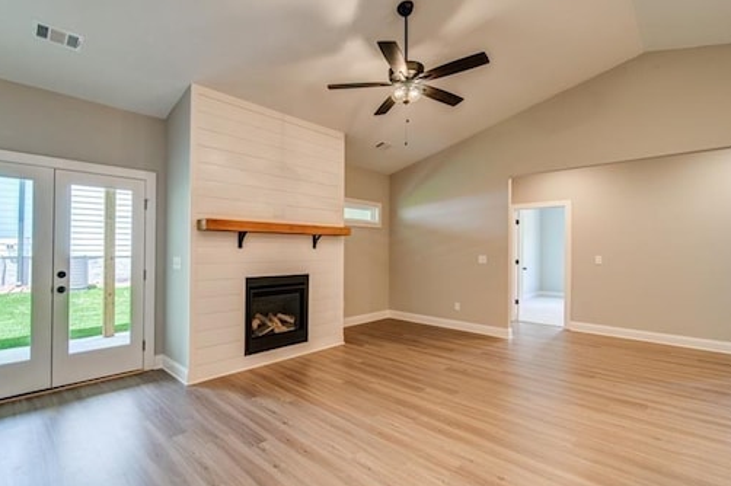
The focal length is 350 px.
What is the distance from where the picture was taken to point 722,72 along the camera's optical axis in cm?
385

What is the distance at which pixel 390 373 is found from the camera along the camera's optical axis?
12.5 ft

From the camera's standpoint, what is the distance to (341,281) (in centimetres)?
496

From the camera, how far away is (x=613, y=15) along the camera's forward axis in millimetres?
3614

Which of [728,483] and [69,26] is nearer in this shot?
[728,483]

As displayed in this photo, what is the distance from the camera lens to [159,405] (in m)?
2.87

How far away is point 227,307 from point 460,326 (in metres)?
3.87

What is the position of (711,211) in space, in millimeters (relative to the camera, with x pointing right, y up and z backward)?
(4711, 418, -5056)

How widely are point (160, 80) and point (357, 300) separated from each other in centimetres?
442

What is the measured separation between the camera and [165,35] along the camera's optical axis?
2802 mm

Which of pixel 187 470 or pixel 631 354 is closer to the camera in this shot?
pixel 187 470

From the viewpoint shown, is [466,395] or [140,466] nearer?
[140,466]

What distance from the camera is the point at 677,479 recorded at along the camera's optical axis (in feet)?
7.00

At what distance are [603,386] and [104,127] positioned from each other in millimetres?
5729

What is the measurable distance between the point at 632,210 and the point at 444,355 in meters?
3.90

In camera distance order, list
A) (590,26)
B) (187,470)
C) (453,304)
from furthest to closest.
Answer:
1. (453,304)
2. (590,26)
3. (187,470)

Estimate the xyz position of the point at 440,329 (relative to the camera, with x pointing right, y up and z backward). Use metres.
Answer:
(1.25, -1.49, -5.93)

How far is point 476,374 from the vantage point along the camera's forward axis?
150 inches

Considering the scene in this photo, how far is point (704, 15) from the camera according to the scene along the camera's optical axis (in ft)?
11.5

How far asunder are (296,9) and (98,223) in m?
2.83

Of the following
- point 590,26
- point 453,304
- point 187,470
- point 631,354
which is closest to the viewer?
point 187,470

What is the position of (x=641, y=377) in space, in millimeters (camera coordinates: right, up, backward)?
(2902, -1436, -3819)

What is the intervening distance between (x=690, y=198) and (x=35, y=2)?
24.8 ft
